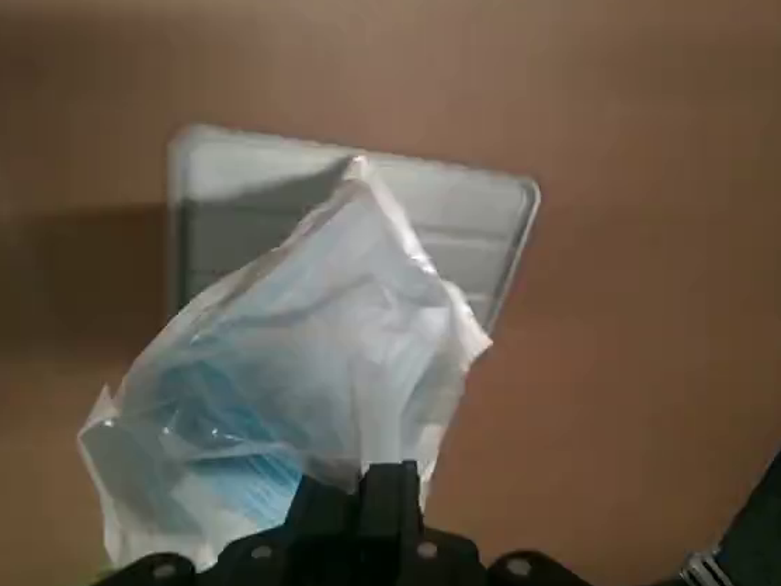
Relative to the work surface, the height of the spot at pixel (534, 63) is 0.0 centimetres.
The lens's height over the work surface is 32.0 centimetres.
